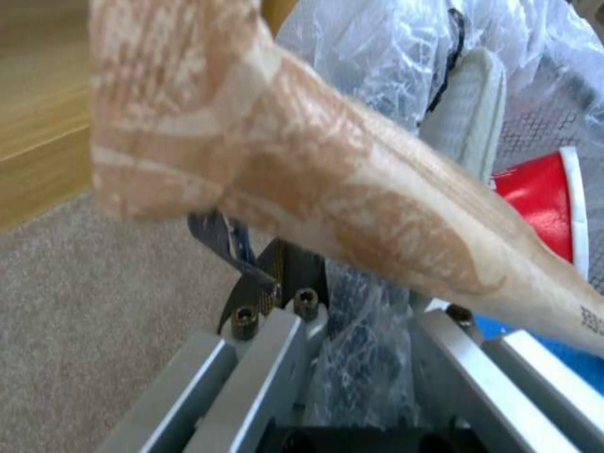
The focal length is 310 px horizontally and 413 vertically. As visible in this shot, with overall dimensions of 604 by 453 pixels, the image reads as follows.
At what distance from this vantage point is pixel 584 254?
164 mm

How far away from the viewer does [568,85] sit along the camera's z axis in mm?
146

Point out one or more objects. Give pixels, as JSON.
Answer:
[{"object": "crinkly plastic bag", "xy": [359, 372]}]

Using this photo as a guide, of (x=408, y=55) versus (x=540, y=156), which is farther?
(x=540, y=156)

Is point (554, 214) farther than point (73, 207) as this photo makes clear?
No

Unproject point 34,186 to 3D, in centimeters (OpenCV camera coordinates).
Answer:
(-36.5, -4.4, 41.7)

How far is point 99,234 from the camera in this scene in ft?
1.494

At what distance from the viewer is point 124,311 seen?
418 mm

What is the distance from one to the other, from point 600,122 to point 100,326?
50.5 cm

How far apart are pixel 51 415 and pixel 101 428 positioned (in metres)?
0.055

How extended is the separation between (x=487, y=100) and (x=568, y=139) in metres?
0.100

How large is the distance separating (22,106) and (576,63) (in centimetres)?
58.1

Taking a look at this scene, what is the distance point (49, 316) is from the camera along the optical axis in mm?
389

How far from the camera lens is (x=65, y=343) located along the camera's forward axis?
1.249ft

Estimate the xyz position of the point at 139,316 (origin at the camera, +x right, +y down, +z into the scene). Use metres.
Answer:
(-0.221, 0.091, 0.419)

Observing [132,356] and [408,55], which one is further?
[132,356]

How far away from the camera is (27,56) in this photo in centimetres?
46.0

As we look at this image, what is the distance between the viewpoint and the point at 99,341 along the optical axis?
392 millimetres
